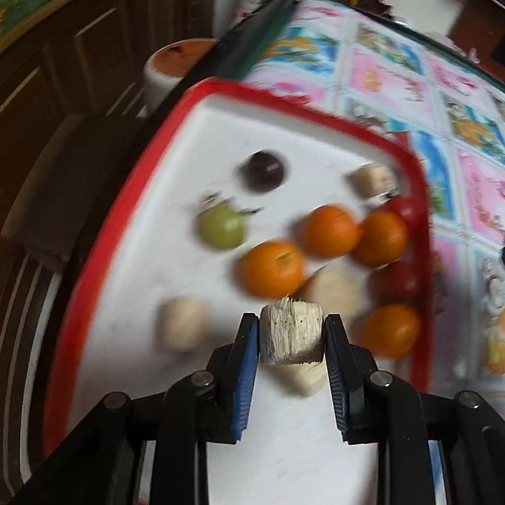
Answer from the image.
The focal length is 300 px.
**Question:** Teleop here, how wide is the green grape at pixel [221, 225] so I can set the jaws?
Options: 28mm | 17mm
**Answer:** 28mm

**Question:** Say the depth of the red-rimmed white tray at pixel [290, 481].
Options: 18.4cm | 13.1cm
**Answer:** 13.1cm

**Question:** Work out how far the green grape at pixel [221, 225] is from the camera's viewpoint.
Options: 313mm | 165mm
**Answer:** 165mm

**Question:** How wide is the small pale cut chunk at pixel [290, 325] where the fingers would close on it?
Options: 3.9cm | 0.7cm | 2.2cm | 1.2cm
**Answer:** 2.2cm

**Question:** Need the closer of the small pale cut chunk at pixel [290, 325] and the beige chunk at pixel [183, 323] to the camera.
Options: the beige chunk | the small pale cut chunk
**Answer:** the small pale cut chunk

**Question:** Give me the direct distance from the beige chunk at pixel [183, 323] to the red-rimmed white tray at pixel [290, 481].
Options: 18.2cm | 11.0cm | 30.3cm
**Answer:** 11.0cm

